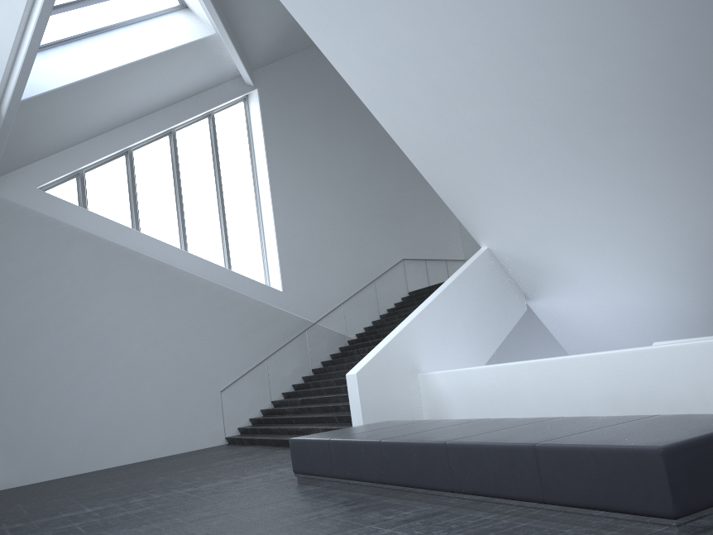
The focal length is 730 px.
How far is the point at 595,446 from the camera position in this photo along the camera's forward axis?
4.97 m

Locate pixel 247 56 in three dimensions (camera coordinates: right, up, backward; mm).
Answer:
(-2962, 5748, -19980)

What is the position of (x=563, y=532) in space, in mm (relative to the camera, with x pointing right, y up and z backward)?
(1435, -1832, -5074)

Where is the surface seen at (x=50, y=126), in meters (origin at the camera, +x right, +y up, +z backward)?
(-6.39, 2.94, -15.46)

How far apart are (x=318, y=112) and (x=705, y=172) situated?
1404 cm

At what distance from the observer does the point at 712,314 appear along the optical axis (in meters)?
13.7

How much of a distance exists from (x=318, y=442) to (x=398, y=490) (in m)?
1.69

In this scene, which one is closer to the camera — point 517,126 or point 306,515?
point 306,515

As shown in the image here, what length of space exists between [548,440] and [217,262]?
1491cm

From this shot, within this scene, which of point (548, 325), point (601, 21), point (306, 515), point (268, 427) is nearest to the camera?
point (306, 515)

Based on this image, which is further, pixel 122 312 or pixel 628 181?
pixel 122 312

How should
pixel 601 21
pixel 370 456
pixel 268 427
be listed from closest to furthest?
pixel 370 456 → pixel 601 21 → pixel 268 427

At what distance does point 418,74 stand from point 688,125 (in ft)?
14.9

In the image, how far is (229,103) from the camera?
67.9 feet

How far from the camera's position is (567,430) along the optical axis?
238 inches

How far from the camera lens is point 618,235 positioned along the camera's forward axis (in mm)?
13140

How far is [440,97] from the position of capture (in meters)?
12.6

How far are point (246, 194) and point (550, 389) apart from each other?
12.2 metres

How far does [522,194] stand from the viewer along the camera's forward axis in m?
13.9

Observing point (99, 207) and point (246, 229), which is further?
point (246, 229)

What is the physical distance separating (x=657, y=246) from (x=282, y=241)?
10624 mm

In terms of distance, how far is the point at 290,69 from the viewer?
22.0 meters

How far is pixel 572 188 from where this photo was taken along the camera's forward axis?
41.6ft
